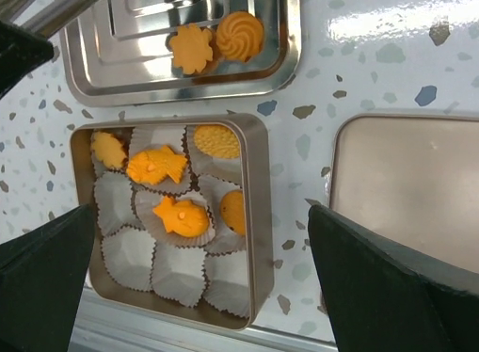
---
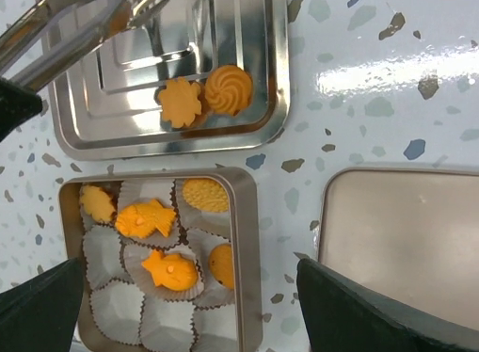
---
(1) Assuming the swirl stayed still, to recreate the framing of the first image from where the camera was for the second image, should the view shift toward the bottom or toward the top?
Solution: toward the bottom
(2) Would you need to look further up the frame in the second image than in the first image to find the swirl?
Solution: no
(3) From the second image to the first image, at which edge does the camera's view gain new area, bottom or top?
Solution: bottom
